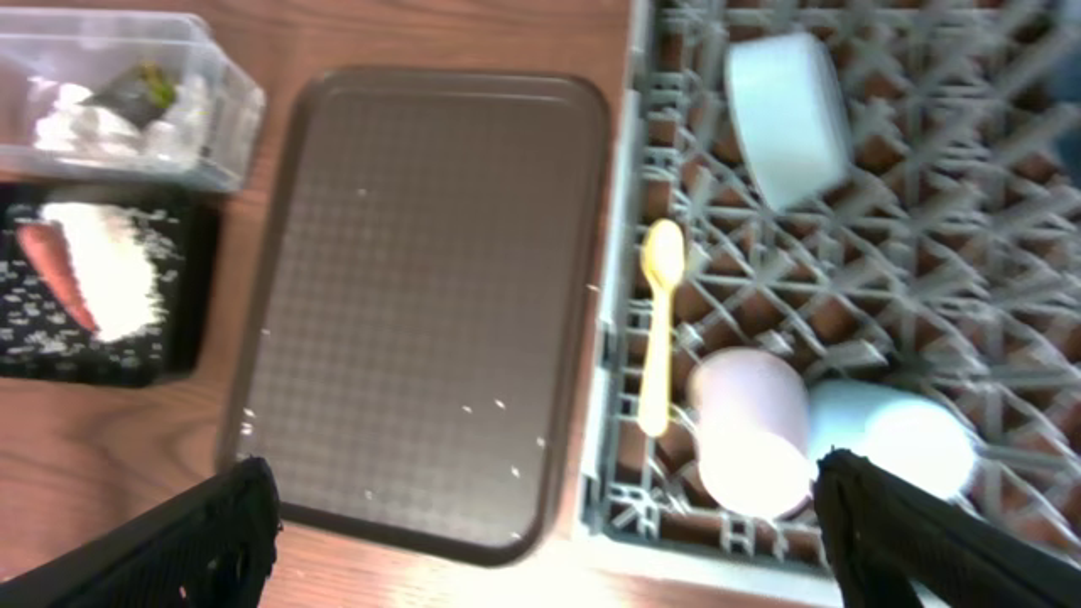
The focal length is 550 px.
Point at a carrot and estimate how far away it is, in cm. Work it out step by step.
Position in the image: (43, 244)
Opposite edges: (34, 225), (86, 328)
Span in pixels = √((86 - 34)² + (328 - 225)²) = 115 px
Physical span ≈ 11.6 cm
Depth = focal length × physical span / span in pixels = 550 × 11.6 / 115 = 55.5 cm
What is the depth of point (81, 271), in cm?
54.2
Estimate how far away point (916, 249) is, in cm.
40.6
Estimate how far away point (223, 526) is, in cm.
8.0
